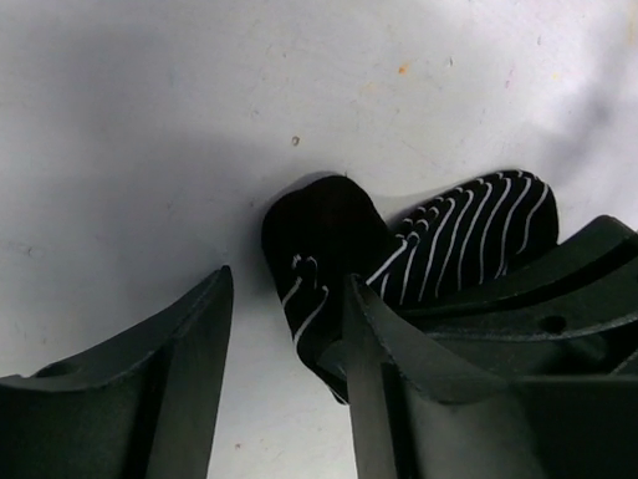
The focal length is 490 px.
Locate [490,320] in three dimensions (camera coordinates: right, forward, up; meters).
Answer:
(0.060, 0.173, -0.028)

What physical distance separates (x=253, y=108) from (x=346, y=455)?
0.641 ft

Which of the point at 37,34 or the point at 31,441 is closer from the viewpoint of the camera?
the point at 31,441

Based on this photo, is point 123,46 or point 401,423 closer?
point 401,423

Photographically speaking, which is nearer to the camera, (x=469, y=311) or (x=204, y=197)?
(x=204, y=197)

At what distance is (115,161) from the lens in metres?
0.116

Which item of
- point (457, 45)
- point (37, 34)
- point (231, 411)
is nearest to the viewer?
point (37, 34)

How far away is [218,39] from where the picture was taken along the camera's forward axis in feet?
0.382

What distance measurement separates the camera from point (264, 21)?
0.397 feet

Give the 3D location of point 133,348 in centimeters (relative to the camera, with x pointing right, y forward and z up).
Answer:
(-3.3, 8.5, -1.9)

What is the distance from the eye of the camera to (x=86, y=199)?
0.116 m

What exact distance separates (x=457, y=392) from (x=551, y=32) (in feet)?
0.637

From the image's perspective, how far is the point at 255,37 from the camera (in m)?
0.122

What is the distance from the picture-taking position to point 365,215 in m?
0.163

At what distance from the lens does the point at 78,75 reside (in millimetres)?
102

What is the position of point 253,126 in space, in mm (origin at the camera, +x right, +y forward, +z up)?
(-18, 133, 31)

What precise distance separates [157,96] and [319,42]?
47 mm

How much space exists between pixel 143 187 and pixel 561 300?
141 millimetres

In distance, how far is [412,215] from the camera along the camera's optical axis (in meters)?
0.190

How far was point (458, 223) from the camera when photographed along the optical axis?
7.85 inches

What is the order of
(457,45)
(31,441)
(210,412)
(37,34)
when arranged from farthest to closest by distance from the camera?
(457,45) → (210,412) → (37,34) → (31,441)

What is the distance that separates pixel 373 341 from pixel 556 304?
0.342 feet

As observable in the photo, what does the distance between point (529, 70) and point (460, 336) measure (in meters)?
0.109
